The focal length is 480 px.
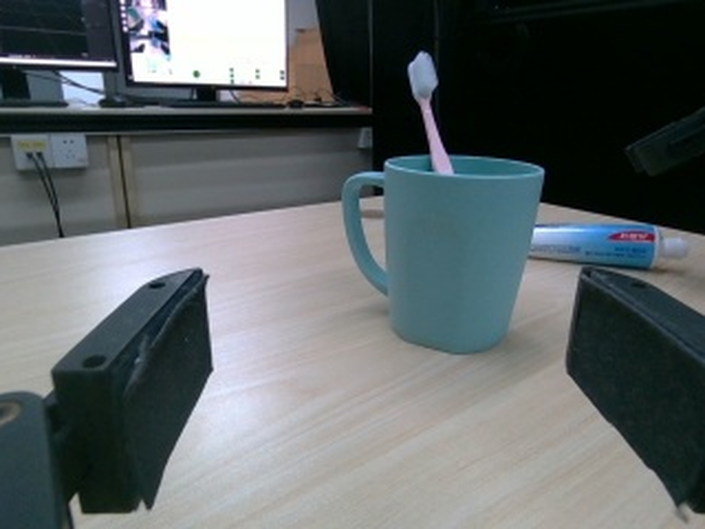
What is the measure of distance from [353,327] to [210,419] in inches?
4.47

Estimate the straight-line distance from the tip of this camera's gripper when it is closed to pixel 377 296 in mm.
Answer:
233

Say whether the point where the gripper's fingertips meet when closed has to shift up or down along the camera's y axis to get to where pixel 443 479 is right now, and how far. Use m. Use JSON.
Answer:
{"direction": "down", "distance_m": 0.075}

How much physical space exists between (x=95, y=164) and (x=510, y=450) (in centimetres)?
137.8

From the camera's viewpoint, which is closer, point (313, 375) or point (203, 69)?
point (313, 375)

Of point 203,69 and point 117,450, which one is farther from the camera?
point 203,69

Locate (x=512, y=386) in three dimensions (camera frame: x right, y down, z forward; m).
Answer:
(0.080, 0.061, 0.241)

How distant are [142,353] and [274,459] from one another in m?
0.136

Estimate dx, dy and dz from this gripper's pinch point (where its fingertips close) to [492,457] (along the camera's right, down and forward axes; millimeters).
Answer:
(49, 71, 81)

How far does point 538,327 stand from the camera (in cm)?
30.6

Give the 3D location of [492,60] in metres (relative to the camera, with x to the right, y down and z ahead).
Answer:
(0.432, -0.630, 1.479)

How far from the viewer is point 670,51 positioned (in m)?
1.090

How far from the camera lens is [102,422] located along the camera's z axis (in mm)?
61

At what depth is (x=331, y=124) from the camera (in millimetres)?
1383

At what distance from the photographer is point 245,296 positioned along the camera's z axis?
0.338 metres

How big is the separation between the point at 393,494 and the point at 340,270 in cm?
23.8

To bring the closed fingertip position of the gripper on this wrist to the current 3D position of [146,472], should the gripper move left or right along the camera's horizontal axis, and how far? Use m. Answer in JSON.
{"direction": "left", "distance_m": 0.037}

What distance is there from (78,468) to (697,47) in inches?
53.50

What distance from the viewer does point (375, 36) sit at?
1316 millimetres

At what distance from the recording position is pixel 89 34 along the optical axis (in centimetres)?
147.7

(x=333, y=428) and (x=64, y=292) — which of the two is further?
(x=64, y=292)

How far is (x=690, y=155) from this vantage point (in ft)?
1.093

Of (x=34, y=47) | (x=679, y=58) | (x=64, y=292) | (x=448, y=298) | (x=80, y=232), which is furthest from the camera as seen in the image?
(x=34, y=47)

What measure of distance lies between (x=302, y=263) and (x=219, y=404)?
20.2 centimetres

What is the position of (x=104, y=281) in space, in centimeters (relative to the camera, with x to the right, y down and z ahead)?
(-18.8, 1.3, 35.6)

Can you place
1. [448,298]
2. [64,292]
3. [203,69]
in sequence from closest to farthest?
[448,298], [64,292], [203,69]

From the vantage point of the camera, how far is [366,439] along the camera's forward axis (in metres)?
0.201
